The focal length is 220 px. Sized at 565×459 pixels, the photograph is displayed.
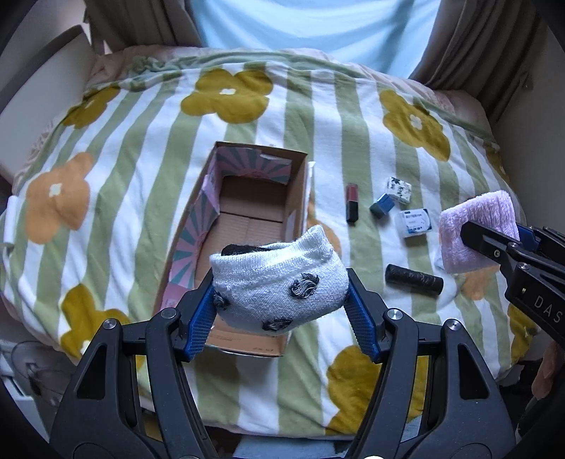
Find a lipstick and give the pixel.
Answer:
[352, 208]

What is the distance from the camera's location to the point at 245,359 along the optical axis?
31.4cm

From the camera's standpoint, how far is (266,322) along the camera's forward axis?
8.8 cm

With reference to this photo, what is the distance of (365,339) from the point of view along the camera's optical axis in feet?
0.229

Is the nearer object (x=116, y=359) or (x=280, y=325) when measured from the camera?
(x=116, y=359)

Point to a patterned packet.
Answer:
(399, 189)

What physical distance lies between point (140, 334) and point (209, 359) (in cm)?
31.8

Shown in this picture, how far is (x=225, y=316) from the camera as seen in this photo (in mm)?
93

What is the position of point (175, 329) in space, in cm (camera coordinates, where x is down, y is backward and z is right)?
(3.8, -6.7, -3.9)

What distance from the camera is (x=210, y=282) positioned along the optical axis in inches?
3.72

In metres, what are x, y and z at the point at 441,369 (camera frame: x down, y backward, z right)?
(0.052, -0.049, 0.058)

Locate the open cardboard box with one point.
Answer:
(298, 184)

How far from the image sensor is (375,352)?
5.9cm

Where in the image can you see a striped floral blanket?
(148, 169)

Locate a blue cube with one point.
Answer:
(381, 208)

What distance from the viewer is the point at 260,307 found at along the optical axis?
0.284ft

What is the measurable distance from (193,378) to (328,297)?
0.357 metres

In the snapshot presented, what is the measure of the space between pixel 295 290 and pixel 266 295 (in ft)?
0.040

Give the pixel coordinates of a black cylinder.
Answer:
(414, 281)

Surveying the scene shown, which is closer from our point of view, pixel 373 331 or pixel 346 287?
pixel 373 331

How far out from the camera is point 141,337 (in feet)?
0.198
